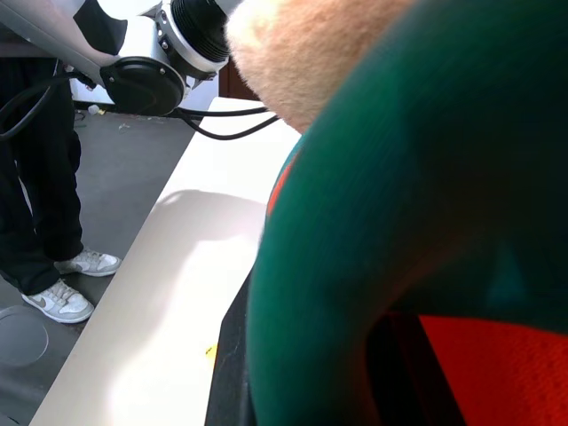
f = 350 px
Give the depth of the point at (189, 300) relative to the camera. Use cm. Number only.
27.7
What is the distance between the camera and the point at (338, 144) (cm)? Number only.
4.9
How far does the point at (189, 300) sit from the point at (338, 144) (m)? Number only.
0.253
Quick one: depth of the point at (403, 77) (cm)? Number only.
4.6
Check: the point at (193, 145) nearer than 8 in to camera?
no
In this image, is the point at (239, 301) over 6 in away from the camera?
no
